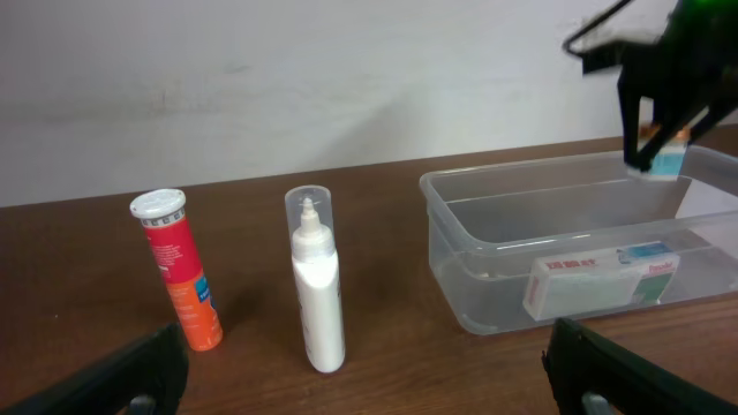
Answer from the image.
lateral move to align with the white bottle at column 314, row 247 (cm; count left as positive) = +3
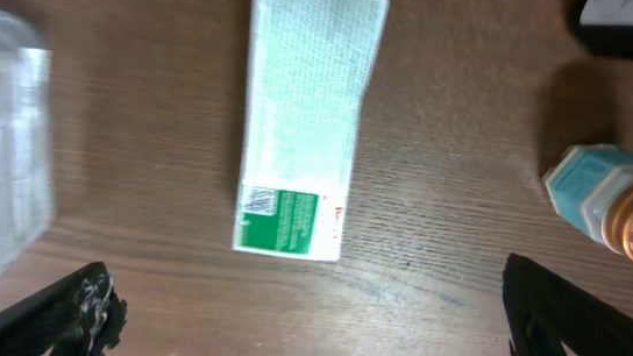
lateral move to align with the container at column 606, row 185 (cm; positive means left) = -14
